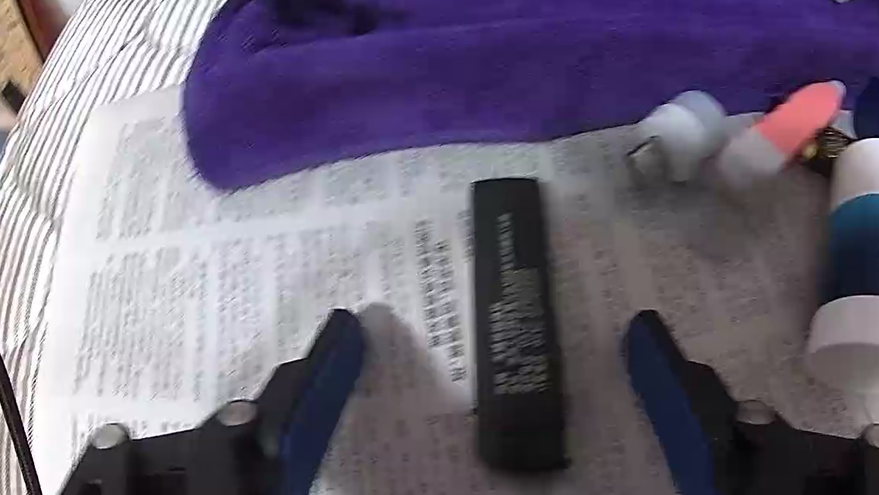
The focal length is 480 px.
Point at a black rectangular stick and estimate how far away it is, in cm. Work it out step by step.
Pixel: (518, 323)
Edges: (472, 330), (556, 323)
Span in pixels = sqrt((556 - 472)^2 + (330 - 323)^2) = 84 px
True span: about 2.1 cm
Distance from the camera = focal length * true span / span in pixels = 480 * 2.1 / 84 = 12.0 cm
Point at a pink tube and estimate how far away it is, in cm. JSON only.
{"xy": [788, 129], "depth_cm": 12.4}
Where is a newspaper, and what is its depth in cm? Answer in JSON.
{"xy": [230, 277], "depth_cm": 12.6}
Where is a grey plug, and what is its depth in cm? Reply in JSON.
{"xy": [680, 129], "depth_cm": 13.1}
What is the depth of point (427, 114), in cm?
13.7
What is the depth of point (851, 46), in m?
0.136
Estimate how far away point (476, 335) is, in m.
0.116
